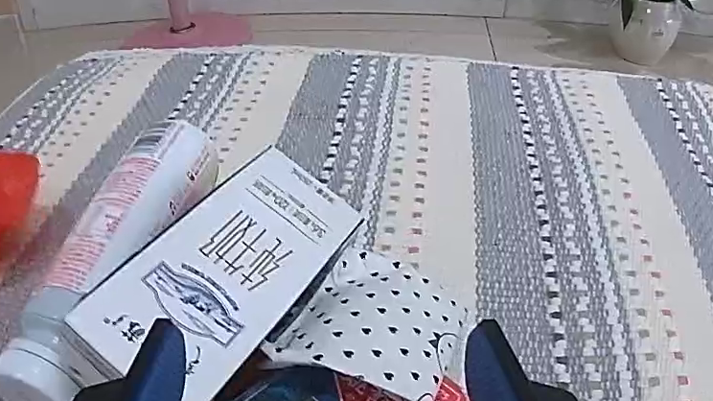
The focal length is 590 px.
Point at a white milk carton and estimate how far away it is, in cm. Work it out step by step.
Location: (244, 254)
Edges: (154, 241), (265, 336)
Span in the image = sqrt((265 - 154)**2 + (336 - 241)**2) = 146 px
Physical span ~ 5.3 cm
Depth = focal length * physical span / span in the image = 590 * 5.3 / 146 = 21.4 cm
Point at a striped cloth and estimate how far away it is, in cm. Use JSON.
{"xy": [665, 249], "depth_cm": 27.8}
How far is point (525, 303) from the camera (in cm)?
26.1
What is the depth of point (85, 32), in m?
1.744
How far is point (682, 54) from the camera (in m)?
1.390
